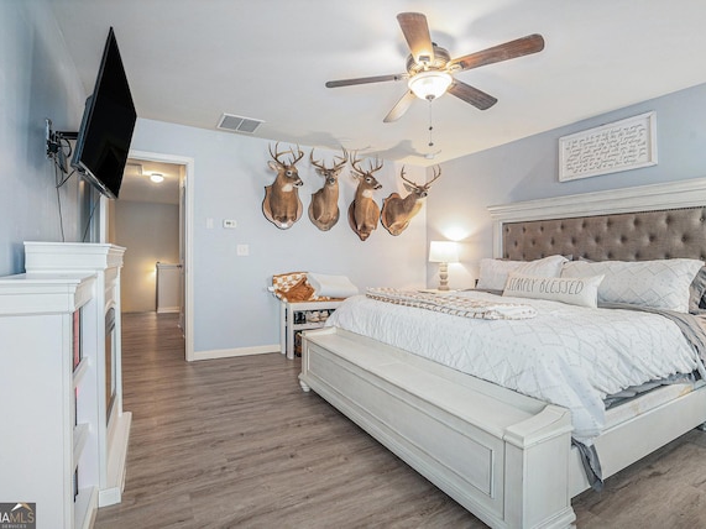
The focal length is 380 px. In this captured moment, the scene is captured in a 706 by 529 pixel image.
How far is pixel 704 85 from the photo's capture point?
2.83 m

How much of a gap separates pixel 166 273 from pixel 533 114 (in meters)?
7.08

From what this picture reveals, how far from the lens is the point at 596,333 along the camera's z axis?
1.82 m

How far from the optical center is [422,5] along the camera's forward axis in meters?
1.99

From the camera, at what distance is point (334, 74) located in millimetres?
2763

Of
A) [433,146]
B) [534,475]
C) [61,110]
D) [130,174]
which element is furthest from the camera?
[130,174]

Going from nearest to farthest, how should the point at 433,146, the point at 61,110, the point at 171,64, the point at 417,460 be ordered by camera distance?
1. the point at 417,460
2. the point at 61,110
3. the point at 171,64
4. the point at 433,146

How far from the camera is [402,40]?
2.29 meters

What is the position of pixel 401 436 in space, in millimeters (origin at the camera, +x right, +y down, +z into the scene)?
(252, 902, 1978)

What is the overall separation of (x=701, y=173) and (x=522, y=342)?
2379 mm

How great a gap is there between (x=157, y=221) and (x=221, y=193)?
15.8 feet

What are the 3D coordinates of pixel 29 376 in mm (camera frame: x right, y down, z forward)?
(-963, 332, 1121)

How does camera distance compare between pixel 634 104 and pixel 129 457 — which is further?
pixel 634 104

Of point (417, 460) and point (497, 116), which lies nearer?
point (417, 460)

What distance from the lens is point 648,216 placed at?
304 centimetres

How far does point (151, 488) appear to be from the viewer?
182 centimetres

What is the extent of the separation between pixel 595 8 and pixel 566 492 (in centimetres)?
236

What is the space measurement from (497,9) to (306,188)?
2949 mm

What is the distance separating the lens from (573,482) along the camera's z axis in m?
1.55

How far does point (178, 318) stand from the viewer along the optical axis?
6849 millimetres

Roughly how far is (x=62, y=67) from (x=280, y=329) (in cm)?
304

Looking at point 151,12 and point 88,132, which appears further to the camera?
point 151,12

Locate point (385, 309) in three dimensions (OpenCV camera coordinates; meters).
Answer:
(0.23, 0.32, 2.71)
